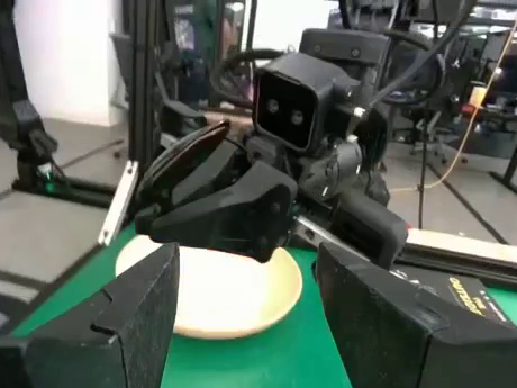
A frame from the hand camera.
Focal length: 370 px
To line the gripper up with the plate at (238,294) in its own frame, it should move 1.2 cm to the right and 23.8 cm down.
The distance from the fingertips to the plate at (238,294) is 40.5 cm.
